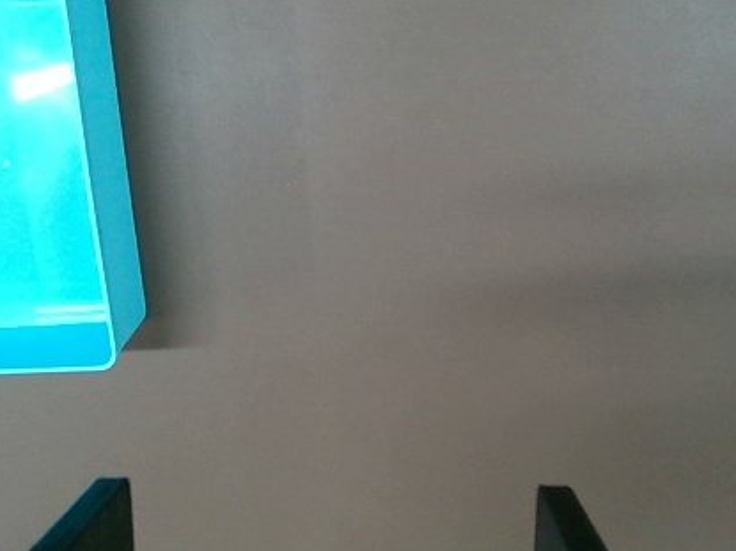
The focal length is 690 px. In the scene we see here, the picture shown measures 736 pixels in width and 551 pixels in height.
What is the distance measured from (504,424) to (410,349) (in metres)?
0.117

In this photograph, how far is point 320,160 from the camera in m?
0.604

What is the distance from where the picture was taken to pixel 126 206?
0.602 m

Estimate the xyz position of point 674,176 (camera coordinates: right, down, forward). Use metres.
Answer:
(0.270, -0.087, 0.596)

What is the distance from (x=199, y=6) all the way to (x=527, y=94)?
0.289 metres

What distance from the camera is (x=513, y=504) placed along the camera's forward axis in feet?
2.221

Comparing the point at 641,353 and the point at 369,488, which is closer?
the point at 641,353

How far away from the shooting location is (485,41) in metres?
0.576

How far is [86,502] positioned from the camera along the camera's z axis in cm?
14.1

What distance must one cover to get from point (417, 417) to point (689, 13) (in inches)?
16.89

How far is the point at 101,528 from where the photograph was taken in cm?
13.9

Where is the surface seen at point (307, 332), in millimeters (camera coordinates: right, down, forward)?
(-56, 52, 641)

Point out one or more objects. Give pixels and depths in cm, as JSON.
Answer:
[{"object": "bin", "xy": [107, 170], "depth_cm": 56.1}]

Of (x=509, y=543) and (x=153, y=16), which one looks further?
(x=509, y=543)

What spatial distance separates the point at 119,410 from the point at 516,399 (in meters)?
0.381

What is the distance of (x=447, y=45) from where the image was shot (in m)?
0.577

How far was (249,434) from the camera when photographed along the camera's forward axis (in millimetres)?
668

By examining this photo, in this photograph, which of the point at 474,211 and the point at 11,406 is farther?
the point at 11,406
